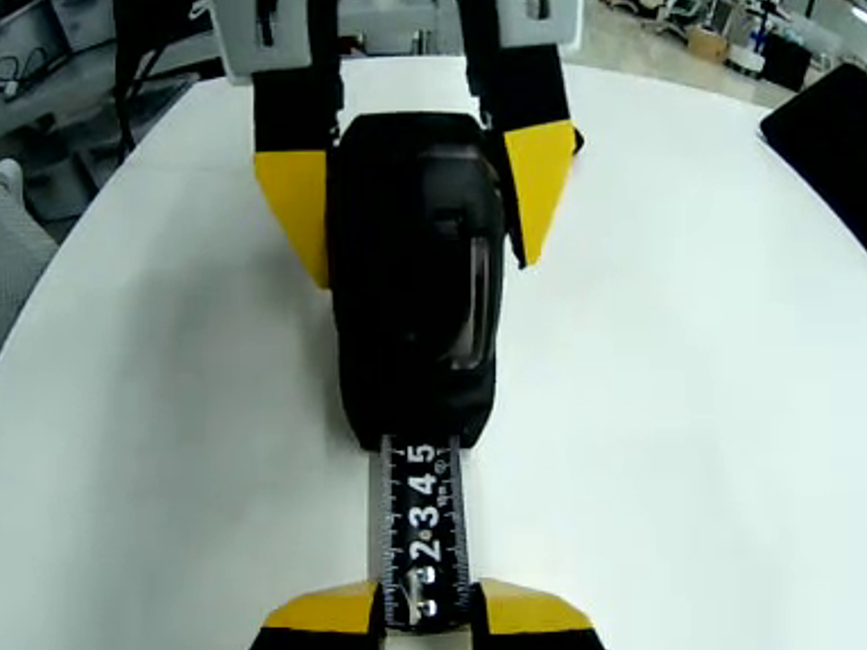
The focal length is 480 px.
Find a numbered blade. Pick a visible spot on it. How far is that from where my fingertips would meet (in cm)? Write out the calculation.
Where the fingertips would meet: at (428, 578), depth ≈ 12.5 cm
Numbered blade: at (424, 574), depth ≈ 11.6 cm
Ahead = object depth − fingertip depth = 11.6 − 12.5 = -0.9 cm
Right of the fingertips ≈ -0.1 cm
Down from the fingertips ≈ -0.6 cm
Total distance = √(ahead² + right² + down²) = √((-0.9)² + (-0.1)² + (-0.6)²) = 1.1 cm
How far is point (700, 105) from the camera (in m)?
0.370
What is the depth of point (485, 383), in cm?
13.1
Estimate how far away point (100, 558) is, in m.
0.126
